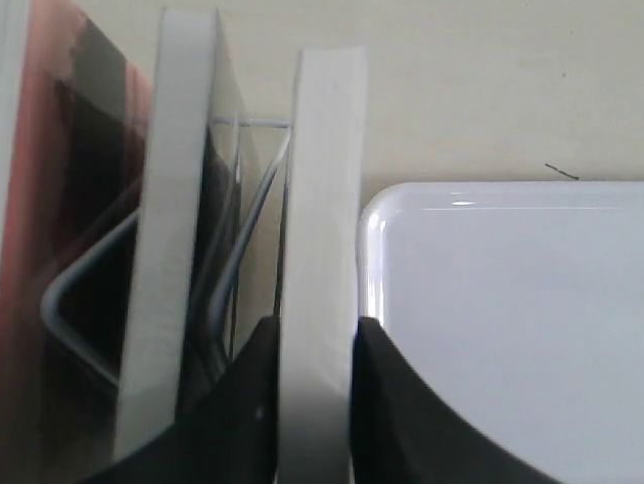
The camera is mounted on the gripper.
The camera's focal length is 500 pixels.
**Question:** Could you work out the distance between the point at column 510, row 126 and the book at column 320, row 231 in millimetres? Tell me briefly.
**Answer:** 264 mm

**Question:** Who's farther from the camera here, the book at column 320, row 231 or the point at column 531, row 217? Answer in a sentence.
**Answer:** The point at column 531, row 217 is deeper.

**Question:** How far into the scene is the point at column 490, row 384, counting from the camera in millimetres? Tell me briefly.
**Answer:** Close to 303 mm.

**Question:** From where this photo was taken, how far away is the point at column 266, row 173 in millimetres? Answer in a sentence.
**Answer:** Its depth is about 306 mm.

